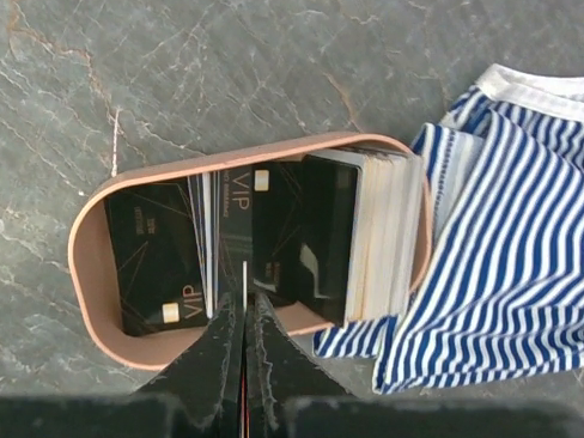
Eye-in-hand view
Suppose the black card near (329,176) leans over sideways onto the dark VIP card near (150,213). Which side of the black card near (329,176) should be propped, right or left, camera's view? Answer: Left
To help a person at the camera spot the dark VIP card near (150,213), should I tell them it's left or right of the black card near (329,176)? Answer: Left
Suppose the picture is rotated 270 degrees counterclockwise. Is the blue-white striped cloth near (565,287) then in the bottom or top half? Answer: Bottom
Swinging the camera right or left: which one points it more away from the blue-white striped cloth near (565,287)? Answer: Left
